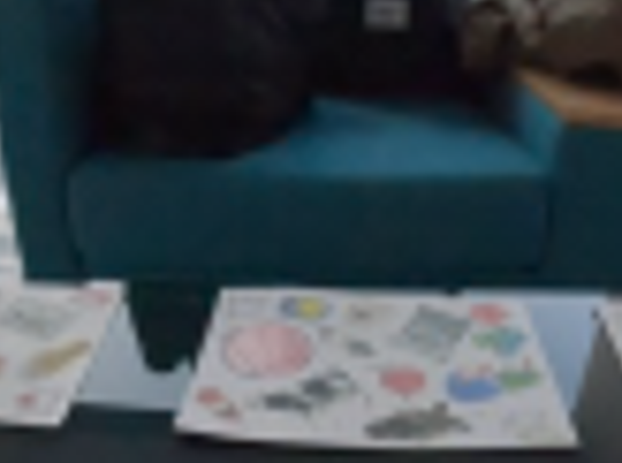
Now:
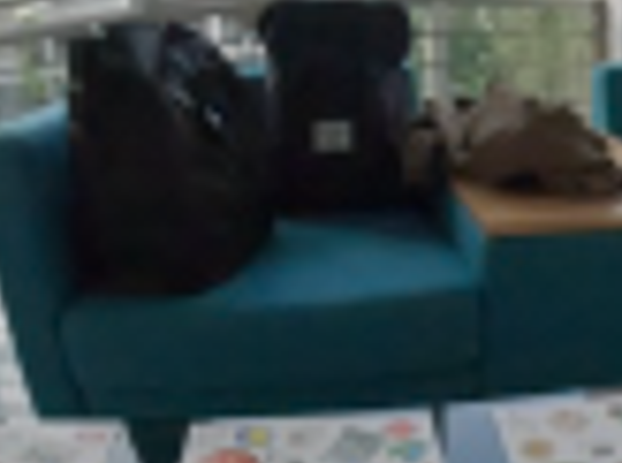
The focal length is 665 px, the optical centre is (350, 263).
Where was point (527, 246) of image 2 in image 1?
[606, 140]
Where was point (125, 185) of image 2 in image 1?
[156, 27]
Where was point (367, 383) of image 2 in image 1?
[413, 276]
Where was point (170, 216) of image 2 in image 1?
[205, 66]
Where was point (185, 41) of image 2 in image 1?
out of view
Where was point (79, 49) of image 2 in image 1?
out of view
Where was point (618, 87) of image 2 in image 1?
out of view
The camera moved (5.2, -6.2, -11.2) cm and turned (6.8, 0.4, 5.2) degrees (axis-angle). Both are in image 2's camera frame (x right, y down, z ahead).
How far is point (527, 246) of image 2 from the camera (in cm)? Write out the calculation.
Same point in image 1: (606, 140)
Lens distortion: too large to triangulate
Depth by eye ≈ 87.0 cm
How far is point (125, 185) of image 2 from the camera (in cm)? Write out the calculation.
Same point in image 1: (156, 27)
Lens distortion: too large to triangulate
Depth by eye ≈ 84.7 cm
